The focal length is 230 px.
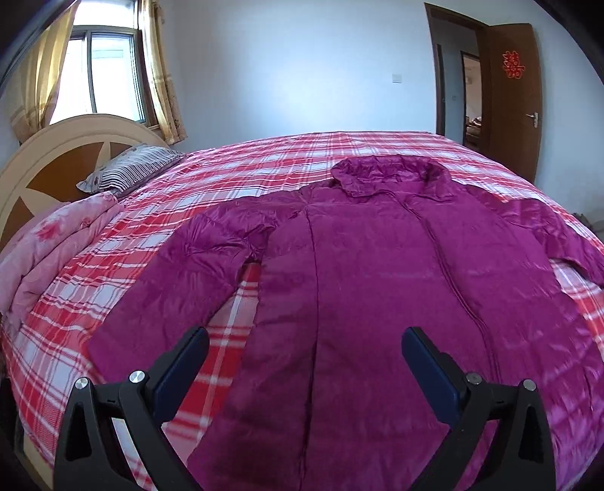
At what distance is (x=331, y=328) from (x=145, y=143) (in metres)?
1.61

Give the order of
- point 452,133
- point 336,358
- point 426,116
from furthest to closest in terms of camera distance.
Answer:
point 452,133, point 426,116, point 336,358

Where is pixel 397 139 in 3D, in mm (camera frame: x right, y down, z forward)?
(432, -560, 912)

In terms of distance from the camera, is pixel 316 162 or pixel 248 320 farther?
pixel 316 162

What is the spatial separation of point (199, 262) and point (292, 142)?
0.86 metres

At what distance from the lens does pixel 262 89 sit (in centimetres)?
169.0

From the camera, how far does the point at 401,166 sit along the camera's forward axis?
0.41m

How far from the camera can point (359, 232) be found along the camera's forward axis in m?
0.27

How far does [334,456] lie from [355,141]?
989 mm

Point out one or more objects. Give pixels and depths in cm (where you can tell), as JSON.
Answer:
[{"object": "folded pink quilt", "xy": [48, 249]}, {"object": "magenta quilted coat", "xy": [385, 287], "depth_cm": 20.5}, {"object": "headboard", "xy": [48, 151]}, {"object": "striped pillow", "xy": [128, 168], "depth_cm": 77.9}]

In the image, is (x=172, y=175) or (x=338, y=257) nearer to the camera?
(x=338, y=257)

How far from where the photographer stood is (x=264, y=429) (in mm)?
122

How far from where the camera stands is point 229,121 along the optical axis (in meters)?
1.87

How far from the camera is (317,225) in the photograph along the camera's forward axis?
0.28 metres

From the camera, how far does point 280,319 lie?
19.6 centimetres

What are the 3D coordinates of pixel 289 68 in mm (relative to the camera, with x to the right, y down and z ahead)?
(-133, -1726, 1558)

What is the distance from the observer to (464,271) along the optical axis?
0.682 feet

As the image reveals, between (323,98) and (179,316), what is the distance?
218.8 centimetres
